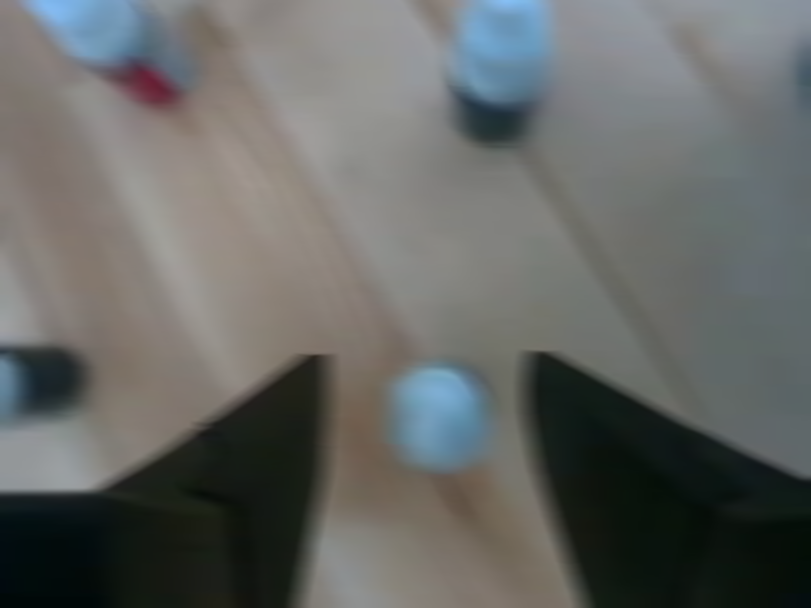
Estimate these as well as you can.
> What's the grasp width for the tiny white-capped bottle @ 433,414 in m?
0.017 m
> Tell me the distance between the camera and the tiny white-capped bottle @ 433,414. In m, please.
0.094 m
